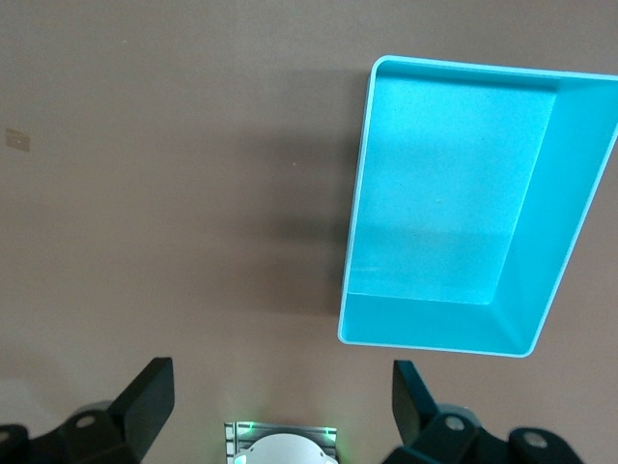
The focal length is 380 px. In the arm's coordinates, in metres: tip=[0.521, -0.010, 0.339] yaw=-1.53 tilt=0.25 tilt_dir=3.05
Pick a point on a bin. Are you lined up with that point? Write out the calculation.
Bin: pixel (545, 192)
Spot straight below the gripper: (308, 185)
Error right in the image ≈ 0.281 m
Error up in the image ≈ 0.000 m
Image right, in the arm's axes = (cos(yaw), sin(yaw)) = (cos(-1.53), sin(-1.53)) = (0.041, -0.999)
Image up, in the arm's axes = (-sin(yaw), cos(yaw)) = (0.999, 0.041)
Move = error right × image right + error up × image up = 0.281 × (0.041, -0.999) + 0.000 × (0.999, 0.041) = (0.012, -0.281) m
Goal = tip + move = (0.521, -0.010) + (0.012, -0.281) = (0.533, -0.291) m
Length of the move = √(0.012² + (-0.281)²) = 0.281 m
Lined up (within 0.02 m)? 0.281 ≥ 0.02, so no
